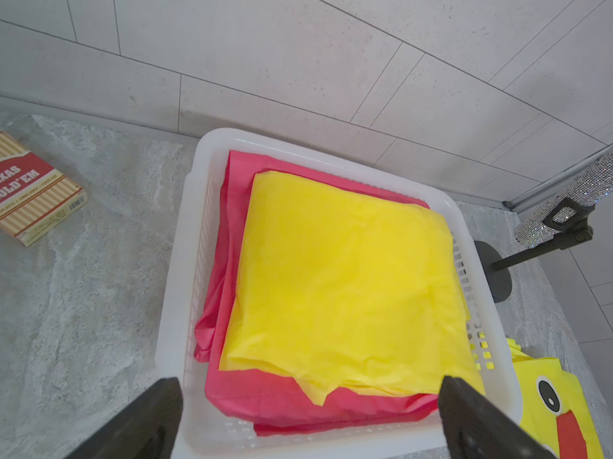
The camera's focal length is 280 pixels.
How do I reposition the tool tip sideways and up or down so it's aimed at the card box located at column 6, row 188 in cm? Answer in a sentence.
=> The move is 27.5 cm left and 0.4 cm up.
Where do I need to move, side to side and up and down, to be pointing at the pink raincoat located at column 269, row 402 in cm? Answer in a sentence.
=> Move 3.4 cm left and 11.7 cm down to align with the pink raincoat located at column 269, row 402.
Robot self-check: advance 3.3 cm in gripper direction; still short of the pink raincoat located at column 269, row 402? Yes or no?
=> yes
How far past the fingertips, in the pointing direction, is the card box located at column 6, row 188 in cm? Tell me briefly.
=> 17.3 cm forward.
